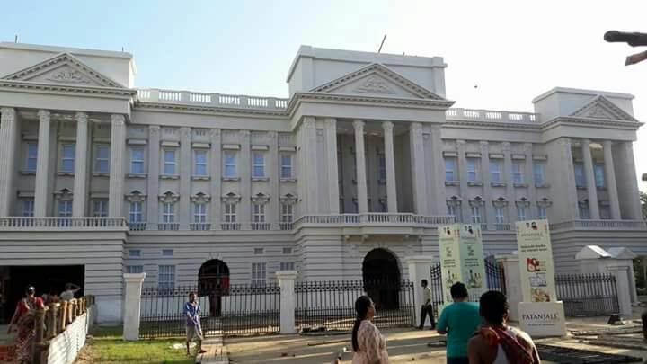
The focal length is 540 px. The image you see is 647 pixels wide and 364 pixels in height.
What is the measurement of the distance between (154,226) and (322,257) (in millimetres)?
10567

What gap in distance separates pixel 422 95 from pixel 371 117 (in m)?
3.88

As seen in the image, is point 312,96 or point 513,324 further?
point 312,96

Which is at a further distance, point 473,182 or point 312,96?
point 473,182

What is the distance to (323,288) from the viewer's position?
2183cm

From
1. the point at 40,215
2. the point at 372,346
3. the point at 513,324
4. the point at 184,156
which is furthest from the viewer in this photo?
the point at 184,156

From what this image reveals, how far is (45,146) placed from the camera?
29.7 metres

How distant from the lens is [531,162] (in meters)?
40.8

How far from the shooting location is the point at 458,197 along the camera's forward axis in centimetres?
3900

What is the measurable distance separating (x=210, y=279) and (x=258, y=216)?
499cm

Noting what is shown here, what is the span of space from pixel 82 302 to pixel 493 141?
3182 centimetres

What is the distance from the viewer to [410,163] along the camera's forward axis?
1417 inches

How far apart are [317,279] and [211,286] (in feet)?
20.9

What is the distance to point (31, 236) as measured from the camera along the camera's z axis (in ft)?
93.0

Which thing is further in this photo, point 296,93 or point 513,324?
point 296,93

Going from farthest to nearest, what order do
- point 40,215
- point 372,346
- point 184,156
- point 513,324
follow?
point 184,156
point 40,215
point 513,324
point 372,346

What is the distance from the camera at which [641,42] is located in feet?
13.4

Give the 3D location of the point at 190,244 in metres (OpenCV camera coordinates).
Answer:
(-8.22, 3.87, 33.00)

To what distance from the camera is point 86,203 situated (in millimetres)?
31781

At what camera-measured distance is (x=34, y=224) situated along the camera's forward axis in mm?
28578

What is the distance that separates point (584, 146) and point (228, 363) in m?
35.7

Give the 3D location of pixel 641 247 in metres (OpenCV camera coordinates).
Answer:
(23.28, 4.81, 39.28)

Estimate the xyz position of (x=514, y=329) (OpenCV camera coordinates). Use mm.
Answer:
(1485, 1146, 4168)
